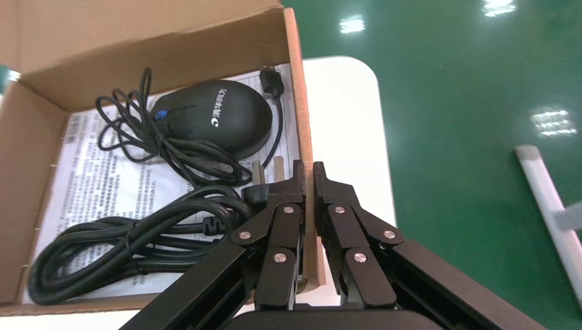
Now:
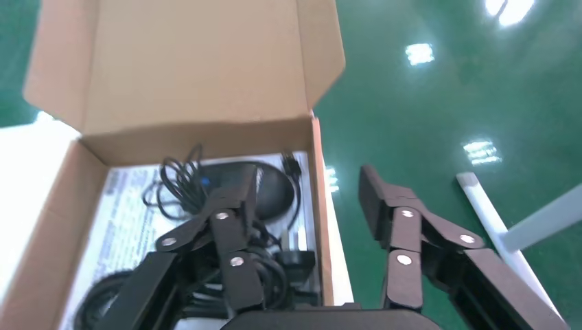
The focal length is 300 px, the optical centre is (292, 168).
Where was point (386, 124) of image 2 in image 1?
[447, 87]
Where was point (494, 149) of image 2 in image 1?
[567, 122]
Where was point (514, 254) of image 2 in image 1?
[566, 232]
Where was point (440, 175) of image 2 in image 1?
[498, 145]
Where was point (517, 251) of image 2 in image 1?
[570, 230]
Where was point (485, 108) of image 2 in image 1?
[567, 75]
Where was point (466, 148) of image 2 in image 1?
[534, 117]
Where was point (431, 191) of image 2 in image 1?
[485, 161]
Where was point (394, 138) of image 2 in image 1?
[453, 102]
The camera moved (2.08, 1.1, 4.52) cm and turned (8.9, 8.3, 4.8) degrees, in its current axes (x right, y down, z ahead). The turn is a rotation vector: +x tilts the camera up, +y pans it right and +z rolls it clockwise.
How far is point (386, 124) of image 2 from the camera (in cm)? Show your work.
Match in image 1: (447, 87)
Lens distortion: small
With the camera's turn undone = (447, 87) rotated by (-8.9, -8.3, -4.8) degrees = (387, 129)
Parallax in y = 129 - 124 = 5 px, too small to triangulate
Depth by eye: about 119.5 cm
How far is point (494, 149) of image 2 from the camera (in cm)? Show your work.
Match in image 1: (567, 122)
Lens distortion: small
With the camera's turn undone = (567, 122) rotated by (-8.9, -8.3, -4.8) degrees = (490, 153)
Parallax in x = 490 - 494 = -4 px, too small to triangulate
Depth by eye: about 111.8 cm
